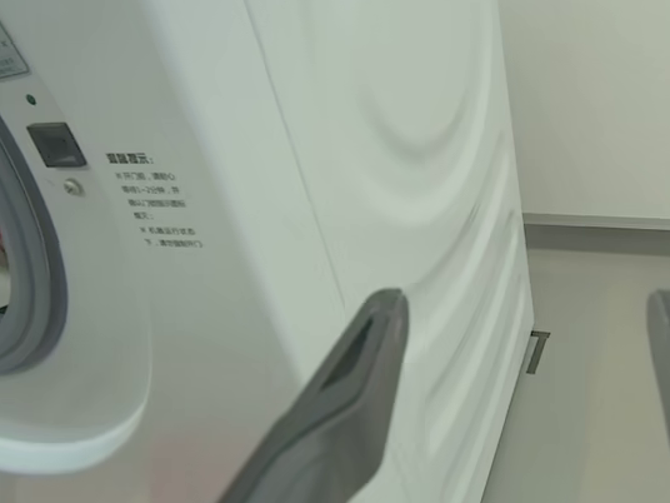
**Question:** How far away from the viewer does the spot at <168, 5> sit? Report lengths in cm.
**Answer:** Around 25.5cm.

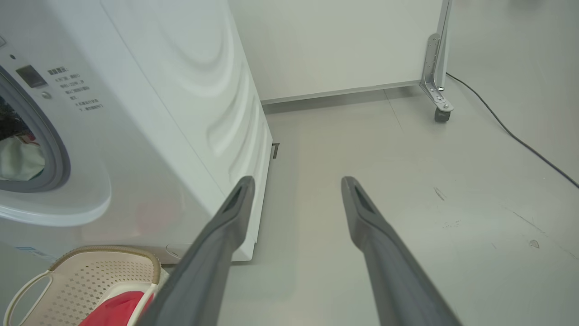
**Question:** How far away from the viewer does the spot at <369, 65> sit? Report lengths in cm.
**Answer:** Around 82.0cm.

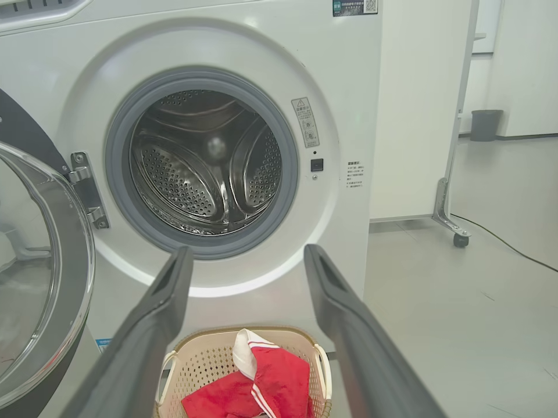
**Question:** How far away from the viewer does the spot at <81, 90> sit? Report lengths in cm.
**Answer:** Around 42.2cm.

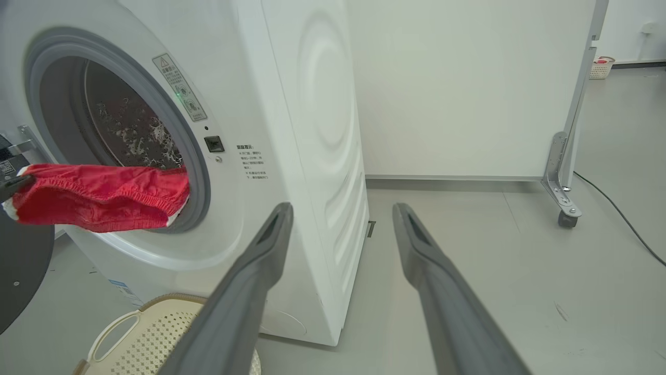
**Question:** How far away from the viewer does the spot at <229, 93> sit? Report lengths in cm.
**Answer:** Around 27.8cm.

